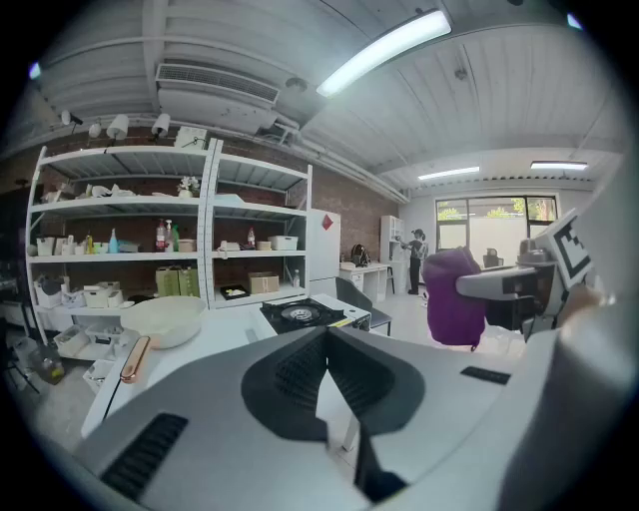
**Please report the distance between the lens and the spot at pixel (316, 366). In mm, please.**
Estimated at 92 mm.

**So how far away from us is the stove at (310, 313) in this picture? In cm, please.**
Roughly 47.3 cm.

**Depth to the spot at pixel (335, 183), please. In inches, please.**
I'd say 107.7 in.

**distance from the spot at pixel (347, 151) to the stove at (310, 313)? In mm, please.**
It's about 3056 mm.

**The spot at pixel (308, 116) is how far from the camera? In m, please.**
Maybe 1.642 m.

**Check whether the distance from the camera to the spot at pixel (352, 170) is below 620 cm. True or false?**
True

